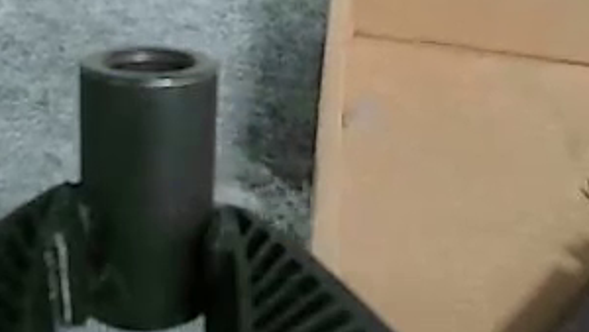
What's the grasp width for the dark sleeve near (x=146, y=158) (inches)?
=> 0.7 inches
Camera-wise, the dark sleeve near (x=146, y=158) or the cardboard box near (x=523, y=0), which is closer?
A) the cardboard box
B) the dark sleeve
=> B
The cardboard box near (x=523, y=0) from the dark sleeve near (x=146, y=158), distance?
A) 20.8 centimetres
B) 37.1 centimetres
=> A
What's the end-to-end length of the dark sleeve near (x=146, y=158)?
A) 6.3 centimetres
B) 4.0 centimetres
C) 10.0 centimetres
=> B
